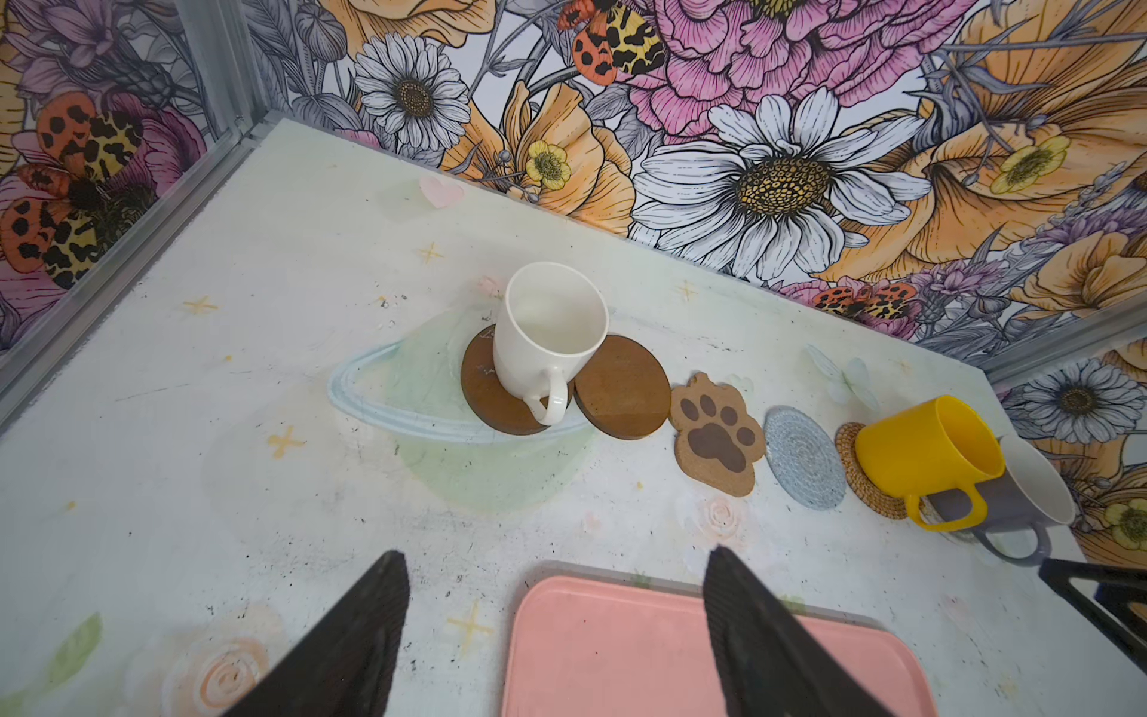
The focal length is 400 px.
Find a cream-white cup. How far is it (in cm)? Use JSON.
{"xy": [543, 307], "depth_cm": 34.8}
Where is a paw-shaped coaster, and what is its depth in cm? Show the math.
Position in the image: (723, 437)
Edge pixels: (670, 413), (764, 455)
Size in pixels = sqrt((764 - 670)^2 + (455 - 413)^2) = 103 px
Physical size: about 11.4 cm
Distance from the camera = focal length * physical size / size in pixels = 400 * 11.4 / 103 = 44.3 cm
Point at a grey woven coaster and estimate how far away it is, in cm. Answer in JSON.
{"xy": [802, 454], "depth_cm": 45.4}
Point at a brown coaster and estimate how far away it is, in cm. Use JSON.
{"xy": [623, 384], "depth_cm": 41.6}
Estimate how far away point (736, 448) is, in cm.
42.8
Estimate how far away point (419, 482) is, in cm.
31.9
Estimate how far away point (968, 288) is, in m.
0.591
